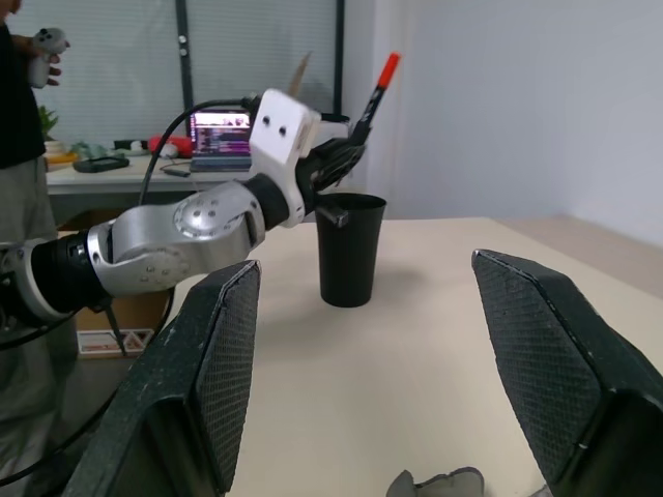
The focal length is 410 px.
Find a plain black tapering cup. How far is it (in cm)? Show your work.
Pixel: (350, 253)
Edges: (318, 245), (376, 254)
Apparent size = √((376 - 318)² + (254 - 245)²) = 59 px
Physical size ≈ 6.5 cm
Depth = focal length × physical size / apparent size = 410 × 6.5 / 59 = 45.2 cm
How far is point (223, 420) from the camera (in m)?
0.068
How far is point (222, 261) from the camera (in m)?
0.317
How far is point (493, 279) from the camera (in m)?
0.090
